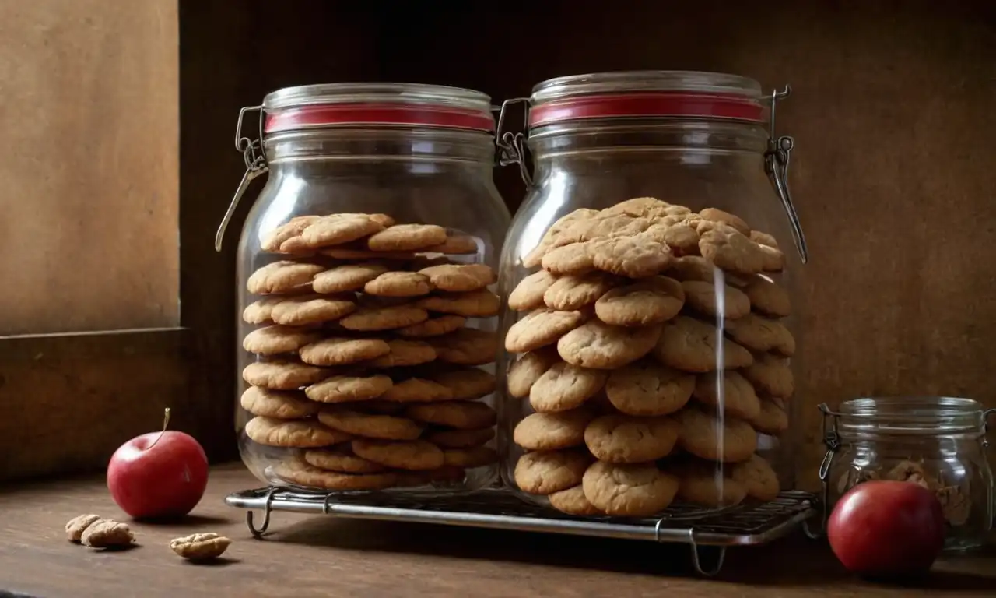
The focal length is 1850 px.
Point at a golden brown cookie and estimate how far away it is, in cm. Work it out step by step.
Pixel: (292, 433)
Edges: (245, 429), (352, 437)
Size in the image = √((352 - 245)² + (437 - 429)²) = 107 px
Actual size ≈ 6.6 cm
Distance from the camera = focal length · actual size / size in the image = 1850 · 6.6 / 107 = 114.1 cm
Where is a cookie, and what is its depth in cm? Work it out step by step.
Pixel: (331, 477)
Edges: (273, 472), (394, 483)
Size in the image = √((394 - 273)² + (483 - 472)²) = 121 px
Actual size ≈ 7.6 cm
Distance from the camera = focal length · actual size / size in the image = 1850 · 7.6 / 121 = 116.2 cm
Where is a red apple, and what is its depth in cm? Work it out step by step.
Pixel: (886, 529)
Edges: (827, 530), (945, 526)
Size in the image = √((945 - 827)² + (530 - 526)²) = 118 px
Actual size ≈ 6.7 cm
Distance from the camera = focal length · actual size / size in the image = 1850 · 6.7 / 118 = 105.0 cm
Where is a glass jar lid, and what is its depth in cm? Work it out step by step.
Pixel: (376, 107)
Edges: (262, 107), (489, 107)
Size in the image = 489 - 262 = 227 px
Actual size ≈ 14.8 cm
Distance from the camera = focal length · actual size / size in the image = 1850 · 14.8 / 227 = 120.6 cm
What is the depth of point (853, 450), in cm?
116.8
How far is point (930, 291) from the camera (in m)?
1.370
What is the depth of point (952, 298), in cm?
136.0
